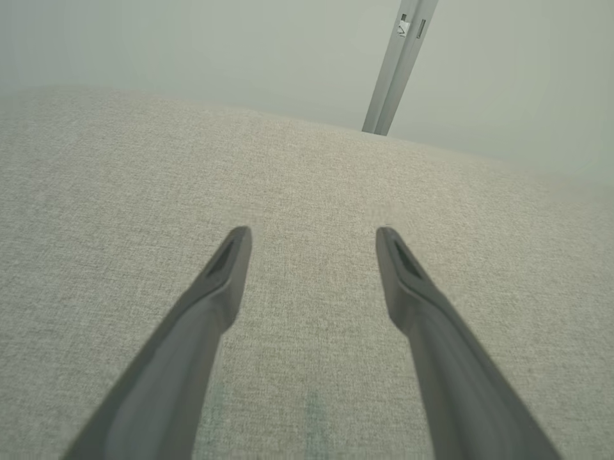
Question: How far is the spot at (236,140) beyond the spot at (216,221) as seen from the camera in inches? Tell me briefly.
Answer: Roughly 3.9 inches.

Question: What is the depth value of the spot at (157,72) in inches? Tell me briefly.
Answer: About 26.2 inches from the camera.

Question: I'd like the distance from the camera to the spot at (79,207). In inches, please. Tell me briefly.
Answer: Close to 8.5 inches.

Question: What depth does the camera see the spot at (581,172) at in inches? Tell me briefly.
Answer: The camera is 31.9 inches from the spot at (581,172).

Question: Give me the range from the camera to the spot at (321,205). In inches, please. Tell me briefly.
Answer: 10.5 inches from the camera.

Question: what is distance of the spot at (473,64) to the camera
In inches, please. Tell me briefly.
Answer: The camera is 25.7 inches from the spot at (473,64).

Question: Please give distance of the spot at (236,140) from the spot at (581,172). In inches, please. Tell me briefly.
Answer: They're about 37.3 inches apart.

